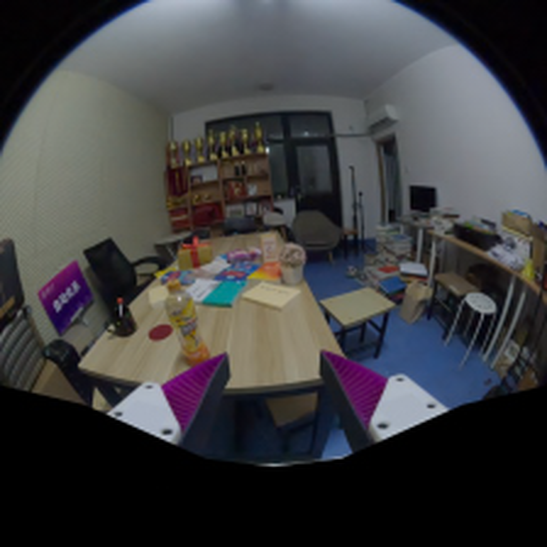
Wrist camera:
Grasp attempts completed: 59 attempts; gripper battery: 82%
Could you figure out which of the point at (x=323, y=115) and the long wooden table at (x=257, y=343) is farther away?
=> point at (x=323, y=115)
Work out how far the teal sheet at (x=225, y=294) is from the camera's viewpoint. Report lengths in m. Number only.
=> 0.83
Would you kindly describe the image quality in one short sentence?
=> The image is rather soft and low in resolution, with a strong fisheye distortion.
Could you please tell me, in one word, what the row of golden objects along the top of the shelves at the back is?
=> Trophies
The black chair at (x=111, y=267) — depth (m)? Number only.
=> 1.49
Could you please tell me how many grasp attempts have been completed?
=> 59 attempts
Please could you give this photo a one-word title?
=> Office
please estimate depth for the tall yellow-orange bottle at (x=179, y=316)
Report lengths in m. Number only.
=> 0.43
